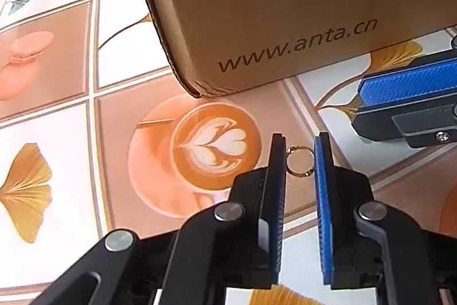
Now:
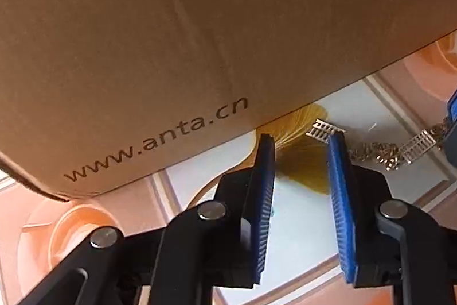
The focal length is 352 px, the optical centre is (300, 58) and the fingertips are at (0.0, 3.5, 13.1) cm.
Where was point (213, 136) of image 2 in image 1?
[340, 51]
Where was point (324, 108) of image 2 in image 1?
[419, 45]
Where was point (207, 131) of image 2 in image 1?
[341, 43]
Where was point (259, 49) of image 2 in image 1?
out of view
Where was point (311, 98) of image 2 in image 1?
[411, 34]
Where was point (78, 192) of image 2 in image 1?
[217, 86]
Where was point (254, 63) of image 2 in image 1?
out of view
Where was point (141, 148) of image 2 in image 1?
[292, 47]
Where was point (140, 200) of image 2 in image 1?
[276, 103]
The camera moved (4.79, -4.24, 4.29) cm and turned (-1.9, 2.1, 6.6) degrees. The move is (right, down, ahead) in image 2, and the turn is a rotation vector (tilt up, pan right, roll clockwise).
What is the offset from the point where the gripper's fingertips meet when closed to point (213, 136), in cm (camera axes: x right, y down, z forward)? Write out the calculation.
Match in image 1: (340, 51)
Lens distortion: small
Without the rotation = (340, 51) rotated by (1.9, -2.1, -6.6) degrees = (325, 36)
Parallax in x = 325 - 213 = 112 px
Pixels from centre = 325 - 300 = 25 px
Depth = (focal length × move right - pixels from centre × move ahead) / parallax = (352 × 4.79 - 25 × 4.29) / 112 = (1686.08 - 107.25) / 112 = 1578.83 / 112 = 14.1 cm
Right of the camera = (x - centre x) × depth / focal length = (213 - 300) × 14.1 / 352 = -3.5 cm
Down from the camera = (y - centre y) × depth / focal length = (136 - 58) × 14.1 / 352 = 3.1 cm
Offset = (right, down, depth) - fingertips = (-3.5, 3.1, 14.1) - (0.0, 3.5, 13.1) = (-3.5, -0.4, 1.0) cm
Would the fingertips close on that exact spot? maybe
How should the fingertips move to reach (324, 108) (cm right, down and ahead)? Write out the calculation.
Match in image 1: (419, 45)
Lens distortion: small
Without the rotation = (419, 45) rotated by (1.9, -2.1, -6.6) degrees = (402, 21)
Parallax in y = 21 - 108 = -87 px
Pixels from centre = 21 - 58 = -37 px
Depth = (focal length × move down - pixels from centre × move ahead) / parallax = (352 × (-4.24) - (-37) × 4.29) / (-87) = (-1492.48 - (-158.73)) / (-87) = -1333.75 / (-87) = 15.3 cm
Right of the camera = (x - centre x) × depth / focal length = (324 - 300) × 15.3 / 352 = 1.0 cm
Down from the camera = (y - centre y) × depth / focal length = (108 - 58) × 15.3 / 352 = 2.2 cm
Offset = (right, down, depth) - fingertips = (1.0, 2.2, 15.3) - (0.0, 3.5, 13.1) = (1.0, -1.3, 2.2) cm
Would the fingertips close on that exact spot? no
